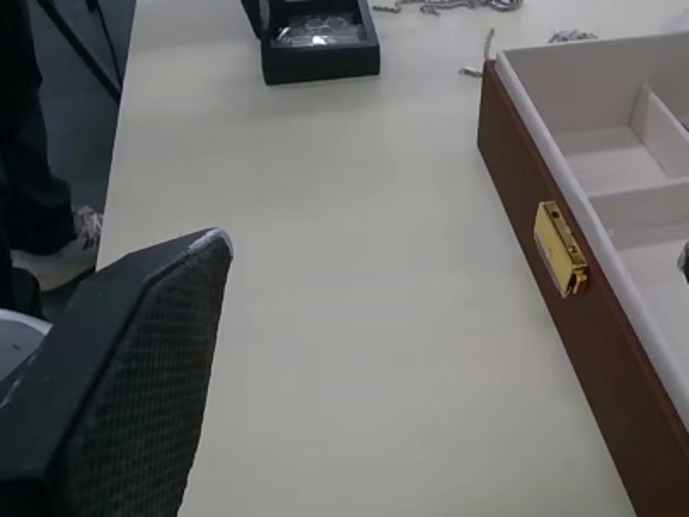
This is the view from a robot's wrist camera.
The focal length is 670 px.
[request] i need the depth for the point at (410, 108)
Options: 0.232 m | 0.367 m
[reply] 0.367 m
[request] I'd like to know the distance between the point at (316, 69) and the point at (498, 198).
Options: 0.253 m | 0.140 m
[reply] 0.140 m
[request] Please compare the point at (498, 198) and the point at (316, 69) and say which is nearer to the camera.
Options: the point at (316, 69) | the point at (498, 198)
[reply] the point at (498, 198)
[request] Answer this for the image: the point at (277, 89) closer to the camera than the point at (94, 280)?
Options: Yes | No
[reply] No
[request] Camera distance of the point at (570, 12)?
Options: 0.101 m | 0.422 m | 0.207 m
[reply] 0.422 m
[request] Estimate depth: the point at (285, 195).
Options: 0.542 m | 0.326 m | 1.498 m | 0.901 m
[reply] 0.326 m
